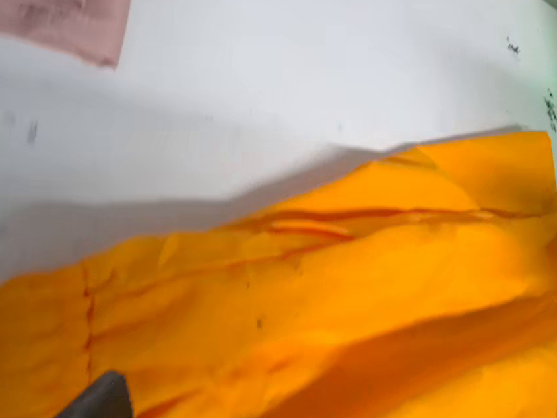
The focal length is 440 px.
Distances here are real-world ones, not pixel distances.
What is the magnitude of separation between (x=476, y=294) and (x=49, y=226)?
261 mm

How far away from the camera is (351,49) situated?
1.171 ft

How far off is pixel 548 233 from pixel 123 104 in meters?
0.366

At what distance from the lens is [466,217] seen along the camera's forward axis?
0.323 m

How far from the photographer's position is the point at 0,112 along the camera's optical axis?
0.221 meters

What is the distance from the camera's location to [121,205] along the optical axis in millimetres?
237

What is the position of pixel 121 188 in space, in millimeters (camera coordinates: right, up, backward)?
(-77, 12, -239)

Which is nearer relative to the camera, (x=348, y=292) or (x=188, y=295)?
(x=188, y=295)

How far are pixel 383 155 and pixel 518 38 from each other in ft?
1.166

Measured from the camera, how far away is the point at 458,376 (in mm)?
243

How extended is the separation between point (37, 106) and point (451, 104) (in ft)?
1.113

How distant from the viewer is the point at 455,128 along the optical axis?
400 mm

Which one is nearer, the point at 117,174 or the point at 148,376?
the point at 148,376

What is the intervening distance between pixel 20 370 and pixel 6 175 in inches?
3.45

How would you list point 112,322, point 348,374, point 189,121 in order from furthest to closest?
point 189,121, point 348,374, point 112,322

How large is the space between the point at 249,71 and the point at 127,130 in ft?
0.300

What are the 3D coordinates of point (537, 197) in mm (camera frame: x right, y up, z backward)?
(263, 10, -422)

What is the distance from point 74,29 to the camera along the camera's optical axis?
0.235 metres

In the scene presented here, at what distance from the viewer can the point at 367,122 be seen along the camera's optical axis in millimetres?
342

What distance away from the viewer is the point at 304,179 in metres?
0.297

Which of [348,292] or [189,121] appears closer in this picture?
[348,292]

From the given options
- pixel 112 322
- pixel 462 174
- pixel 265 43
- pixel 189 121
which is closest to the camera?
pixel 112 322

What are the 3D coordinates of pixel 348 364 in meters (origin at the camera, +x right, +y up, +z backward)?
(0.038, -0.073, -0.240)
